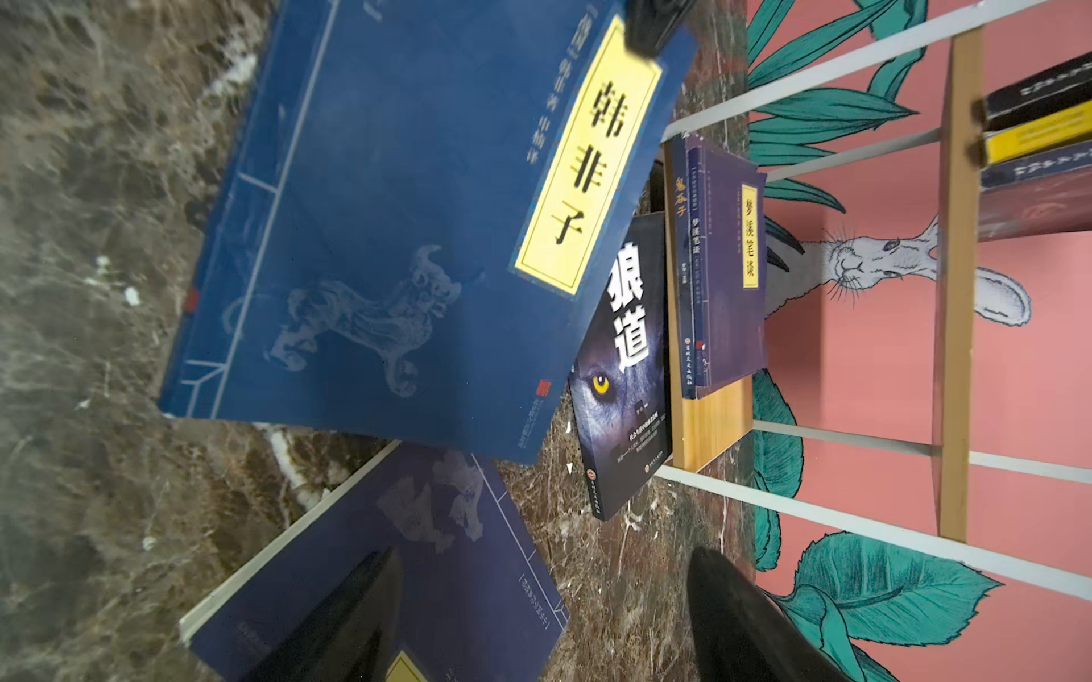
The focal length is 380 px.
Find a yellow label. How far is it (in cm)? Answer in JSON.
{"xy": [600, 131], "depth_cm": 15.1}
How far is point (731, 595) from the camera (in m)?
0.072
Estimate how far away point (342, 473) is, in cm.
17.2
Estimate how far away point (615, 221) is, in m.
0.164
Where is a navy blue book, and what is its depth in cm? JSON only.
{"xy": [418, 524], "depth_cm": 19.0}
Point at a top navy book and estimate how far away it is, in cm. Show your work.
Position in the image: (438, 174)
Endpoints: (235, 156), (605, 279)
Size in pixels = sqrt((605 - 235)^2 + (279 - 156)^2) = 390 px
Physical size ≈ 12.8 cm
Distance from the camera = focal length * physical size / size in pixels = 380 * 12.8 / 390 = 12.5 cm
